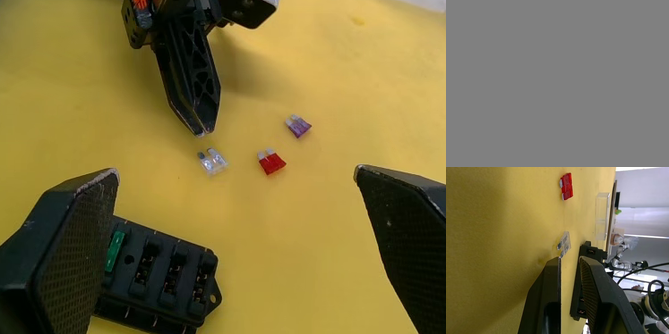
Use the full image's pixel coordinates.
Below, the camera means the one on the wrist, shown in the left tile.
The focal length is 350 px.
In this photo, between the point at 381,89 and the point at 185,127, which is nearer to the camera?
the point at 185,127

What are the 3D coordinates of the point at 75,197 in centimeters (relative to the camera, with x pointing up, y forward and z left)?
(-0.6, 7.3, 3.1)

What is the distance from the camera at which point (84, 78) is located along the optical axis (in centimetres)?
24.5

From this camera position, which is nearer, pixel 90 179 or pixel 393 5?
pixel 90 179

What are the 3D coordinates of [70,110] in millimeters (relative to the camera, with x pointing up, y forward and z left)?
(38, 231, 102)

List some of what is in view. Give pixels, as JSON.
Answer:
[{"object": "clear fuse", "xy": [214, 164]}]

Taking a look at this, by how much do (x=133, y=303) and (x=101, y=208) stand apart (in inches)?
4.04

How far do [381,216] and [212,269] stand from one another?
11.7 cm

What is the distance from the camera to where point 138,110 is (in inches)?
9.79

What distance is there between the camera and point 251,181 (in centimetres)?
25.7

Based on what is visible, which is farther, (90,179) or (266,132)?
(266,132)

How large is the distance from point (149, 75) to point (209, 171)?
0.289 ft

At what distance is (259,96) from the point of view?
0.30 m

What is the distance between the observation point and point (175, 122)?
0.26m

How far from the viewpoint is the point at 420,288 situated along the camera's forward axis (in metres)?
0.08

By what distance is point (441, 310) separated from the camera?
0.233 feet

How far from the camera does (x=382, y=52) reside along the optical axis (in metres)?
0.40

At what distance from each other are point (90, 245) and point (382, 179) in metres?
0.07
